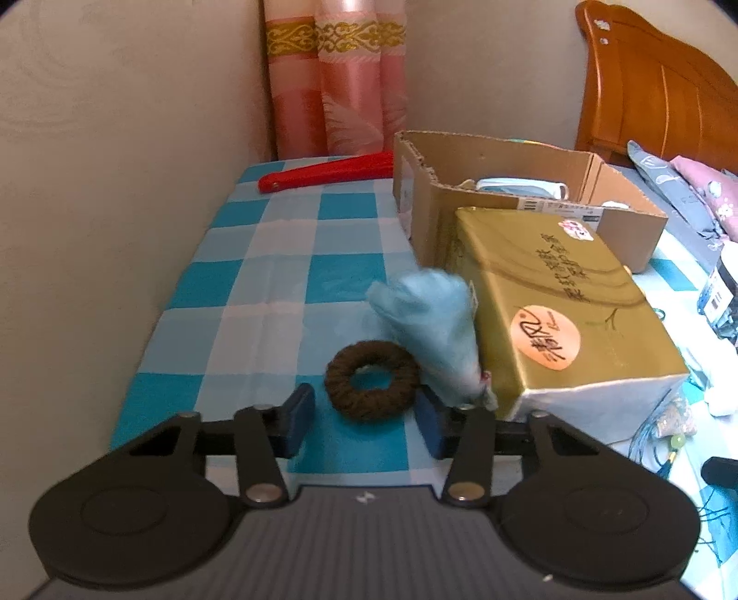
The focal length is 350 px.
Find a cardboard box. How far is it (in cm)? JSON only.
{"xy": [572, 342], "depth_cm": 11.4}
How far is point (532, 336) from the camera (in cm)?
11.8
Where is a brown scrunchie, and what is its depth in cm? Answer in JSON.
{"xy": [360, 405], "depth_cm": 14.8}
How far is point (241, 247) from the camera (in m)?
0.277
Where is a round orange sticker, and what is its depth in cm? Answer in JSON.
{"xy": [542, 332], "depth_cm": 11.9}
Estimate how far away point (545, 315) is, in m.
0.125
